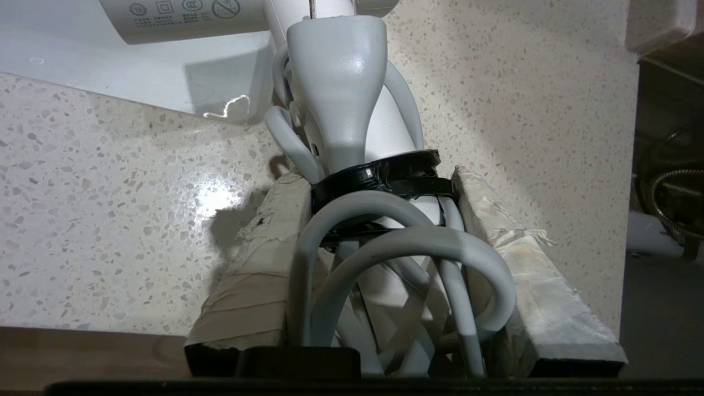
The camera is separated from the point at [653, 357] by 78.6 centimetres.
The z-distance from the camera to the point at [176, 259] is 20.7 centimetres.
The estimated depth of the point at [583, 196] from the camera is 30.1 centimetres.
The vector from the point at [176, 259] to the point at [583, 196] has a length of 31.6 centimetres.
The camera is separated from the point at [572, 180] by 29.9 centimetres.
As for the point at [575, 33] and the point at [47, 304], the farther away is the point at [575, 33].
